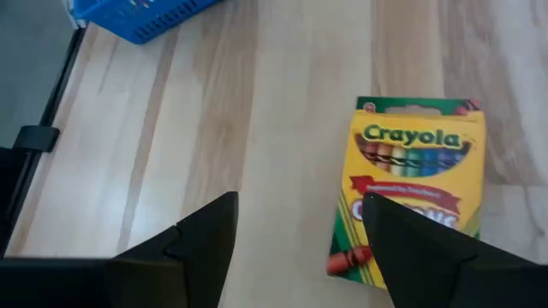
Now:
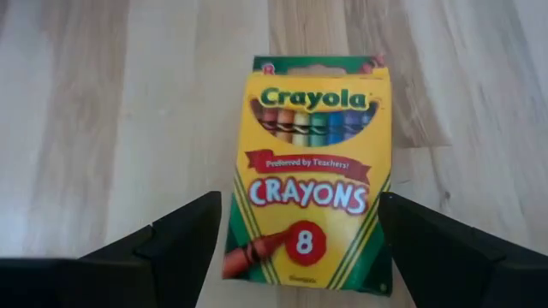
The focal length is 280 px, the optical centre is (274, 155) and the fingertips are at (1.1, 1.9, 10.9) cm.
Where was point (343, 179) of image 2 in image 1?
[435, 206]
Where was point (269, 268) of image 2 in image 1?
[365, 271]
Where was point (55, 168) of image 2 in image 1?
[200, 176]
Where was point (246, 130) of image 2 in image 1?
[350, 158]
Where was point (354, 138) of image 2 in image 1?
[447, 172]
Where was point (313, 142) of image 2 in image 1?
[409, 173]
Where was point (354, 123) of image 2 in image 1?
[447, 159]
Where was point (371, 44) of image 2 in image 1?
[467, 89]
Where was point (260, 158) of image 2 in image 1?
[362, 182]
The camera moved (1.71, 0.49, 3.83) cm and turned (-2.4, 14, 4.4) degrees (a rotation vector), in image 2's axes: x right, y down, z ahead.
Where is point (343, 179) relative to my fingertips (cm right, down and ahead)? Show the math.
Match in image 1: (435, 206)
Lens distortion: small
Without the rotation = (435, 206) rotated by (2.4, -14, -4.4) degrees = (356, 181)
Disparity in x = 356 - 343 = 13 px
Pixels from centre = 356 - 274 = 82 px
Depth = (focal length × move right - pixels from centre × move ahead) / disparity = (280 × 1.71 - 82 × 3.83) / 13 = (478.8 - 314.06) / 13 = 164.74 / 13 = 12.7 cm
Right of the camera = (x - centre x) × depth / focal length = (343 - 274) × 12.7 / 280 = 3.1 cm
Down from the camera = (y - centre y) × depth / focal length = (179 - 155) × 12.7 / 280 = 1.1 cm
From the fingertips = (right, down, depth) - fingertips = (3.1, 1.1, 12.7) - (1.1, 1.9, 10.9) = (2.0, -0.8, 1.8) cm
Would closing now pinch that exact spot? no
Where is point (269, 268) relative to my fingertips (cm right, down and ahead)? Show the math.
Match in image 1: (365, 271)
Lens distortion: small
Without the rotation = (365, 271) rotated by (2.4, -14, -4.4) degrees = (300, 248)
Disparity in x = 300 - 269 = 31 px
Pixels from centre = 300 - 274 = 26 px
Depth = (focal length × move right - pixels from centre × move ahead) / disparity = (280 × 1.71 - 26 × 3.83) / 31 = (478.8 - 99.58) / 31 = 379.22 / 31 = 12.2 cm
Right of the camera = (x - centre x) × depth / focal length = (269 - 274) × 12.2 / 280 = -0.2 cm
Down from the camera = (y - centre y) × depth / focal length = (268 - 155) × 12.2 / 280 = 4.9 cm
From the fingertips = (right, down, depth) - fingertips = (-0.2, 4.9, 12.2) - (1.1, 1.9, 10.9) = (-1.3, 3.0, 1.3) cm
Would closing now pinch that exact spot? no
